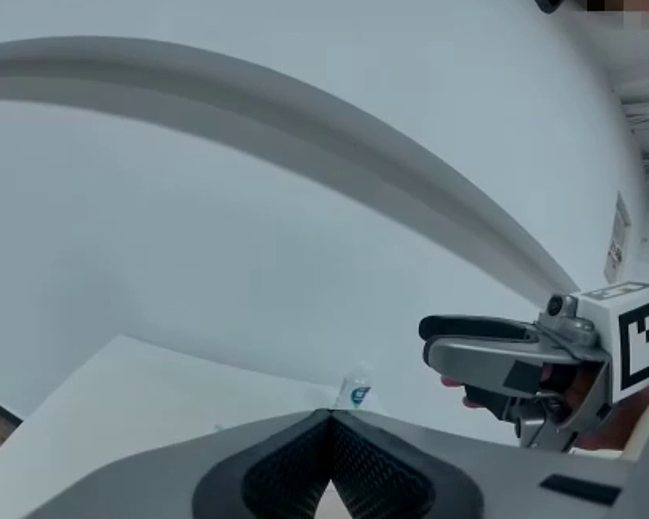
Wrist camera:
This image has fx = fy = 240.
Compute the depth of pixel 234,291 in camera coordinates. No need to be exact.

644 millimeters.

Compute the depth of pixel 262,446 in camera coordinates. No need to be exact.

64 millimeters.

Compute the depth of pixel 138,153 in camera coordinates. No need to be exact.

558 millimeters.

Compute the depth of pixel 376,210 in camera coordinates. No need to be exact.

713 millimeters.

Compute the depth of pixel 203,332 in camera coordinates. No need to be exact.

633 millimeters.

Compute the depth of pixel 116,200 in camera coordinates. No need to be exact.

554 millimeters.

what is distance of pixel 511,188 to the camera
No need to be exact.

641 millimeters.

